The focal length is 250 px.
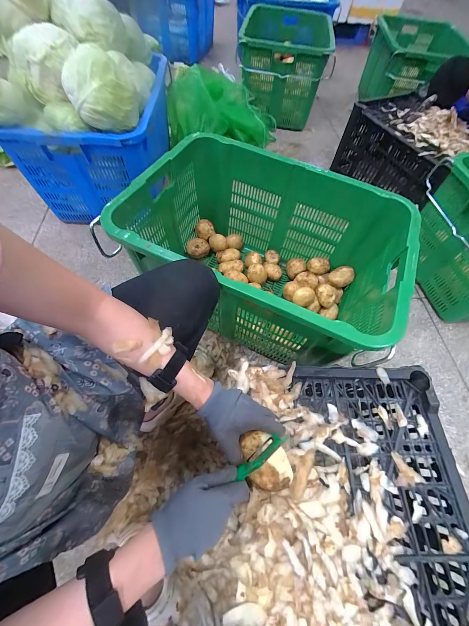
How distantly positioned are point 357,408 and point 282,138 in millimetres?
1771

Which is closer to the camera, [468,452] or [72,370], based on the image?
[72,370]

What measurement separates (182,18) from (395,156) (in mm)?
1984

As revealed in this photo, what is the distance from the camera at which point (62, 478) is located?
0.37m

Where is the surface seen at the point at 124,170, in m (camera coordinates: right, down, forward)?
(-0.369, -0.476, 0.826)

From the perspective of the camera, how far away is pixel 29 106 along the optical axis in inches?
28.05

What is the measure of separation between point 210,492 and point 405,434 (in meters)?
0.36

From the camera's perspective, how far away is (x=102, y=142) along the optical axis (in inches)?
29.53

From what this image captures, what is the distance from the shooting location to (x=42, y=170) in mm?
807

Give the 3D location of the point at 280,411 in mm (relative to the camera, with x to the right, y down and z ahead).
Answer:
(83, 175, 440)

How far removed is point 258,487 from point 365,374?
0.28 metres

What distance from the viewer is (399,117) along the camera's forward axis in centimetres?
112.4

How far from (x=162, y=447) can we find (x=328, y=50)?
7.128ft

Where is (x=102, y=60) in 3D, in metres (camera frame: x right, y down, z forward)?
(-0.337, -0.642, 0.627)

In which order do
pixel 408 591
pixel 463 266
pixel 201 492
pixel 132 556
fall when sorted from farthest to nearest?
pixel 463 266 → pixel 408 591 → pixel 201 492 → pixel 132 556

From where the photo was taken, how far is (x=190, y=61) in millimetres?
1992

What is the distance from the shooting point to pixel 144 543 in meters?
0.27

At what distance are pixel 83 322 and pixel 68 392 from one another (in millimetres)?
141

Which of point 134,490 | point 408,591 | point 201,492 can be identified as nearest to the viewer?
point 201,492

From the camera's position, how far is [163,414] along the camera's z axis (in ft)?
2.11

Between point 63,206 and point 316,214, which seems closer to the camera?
point 316,214

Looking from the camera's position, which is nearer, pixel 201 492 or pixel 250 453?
pixel 201 492

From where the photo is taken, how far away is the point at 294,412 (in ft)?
1.46
